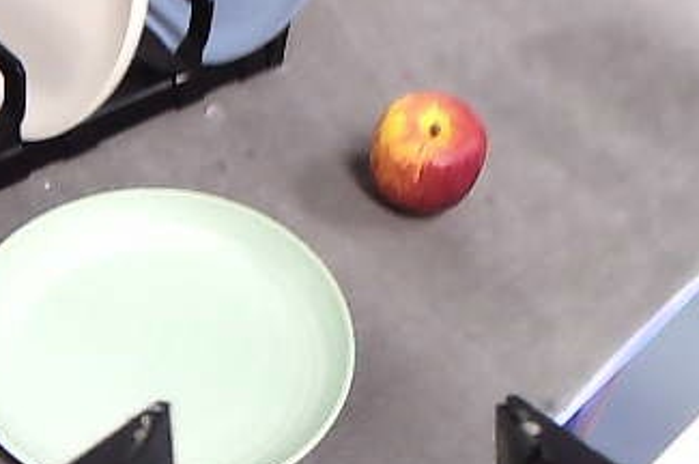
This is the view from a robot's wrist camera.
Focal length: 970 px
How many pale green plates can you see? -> Just one.
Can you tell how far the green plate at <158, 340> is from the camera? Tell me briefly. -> 52.2 cm or so.
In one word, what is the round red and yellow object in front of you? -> Apple
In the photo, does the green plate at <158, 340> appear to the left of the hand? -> Yes
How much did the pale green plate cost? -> Can't tell from the photo.
